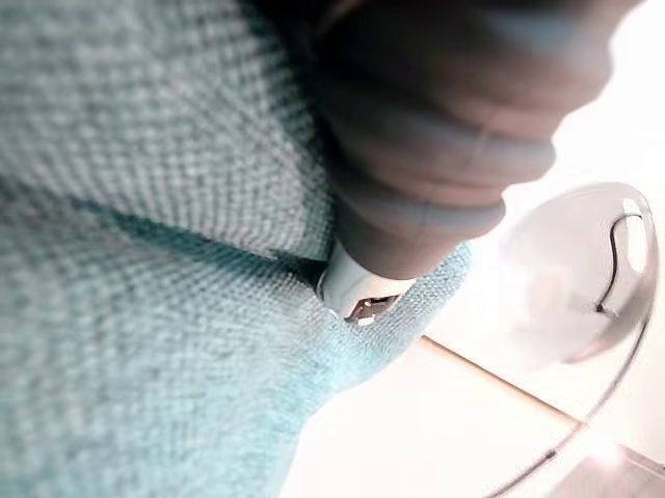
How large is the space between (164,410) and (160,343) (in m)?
0.018

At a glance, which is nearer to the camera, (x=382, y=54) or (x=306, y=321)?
(x=382, y=54)

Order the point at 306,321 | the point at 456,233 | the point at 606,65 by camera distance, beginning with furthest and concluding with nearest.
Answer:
the point at 306,321, the point at 456,233, the point at 606,65

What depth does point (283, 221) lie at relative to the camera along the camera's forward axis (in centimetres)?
8.0

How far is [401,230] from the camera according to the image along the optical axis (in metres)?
0.072

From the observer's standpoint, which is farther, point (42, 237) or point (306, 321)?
point (306, 321)

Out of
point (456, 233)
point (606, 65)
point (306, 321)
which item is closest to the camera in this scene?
point (606, 65)

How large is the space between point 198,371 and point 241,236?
37 millimetres

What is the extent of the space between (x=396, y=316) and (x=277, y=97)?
98 millimetres

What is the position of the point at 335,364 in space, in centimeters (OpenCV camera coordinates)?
(-0.2, 4.5, 13.1)

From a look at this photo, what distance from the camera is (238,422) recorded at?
0.099 meters

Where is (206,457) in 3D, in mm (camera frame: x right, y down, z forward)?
(-38, 57, 90)

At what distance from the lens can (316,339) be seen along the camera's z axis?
0.117 m

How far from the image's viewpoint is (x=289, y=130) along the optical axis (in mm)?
66

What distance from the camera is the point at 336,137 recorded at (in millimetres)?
69

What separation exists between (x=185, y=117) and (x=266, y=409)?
0.096 meters

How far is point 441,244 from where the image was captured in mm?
75

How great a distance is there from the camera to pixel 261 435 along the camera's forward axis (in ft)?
0.366

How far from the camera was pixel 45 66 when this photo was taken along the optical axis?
0.133ft

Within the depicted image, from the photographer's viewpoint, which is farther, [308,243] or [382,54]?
[308,243]

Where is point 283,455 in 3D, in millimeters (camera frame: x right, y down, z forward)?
(-22, 77, 122)

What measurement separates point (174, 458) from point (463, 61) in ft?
0.351

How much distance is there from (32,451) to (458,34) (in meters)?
0.100
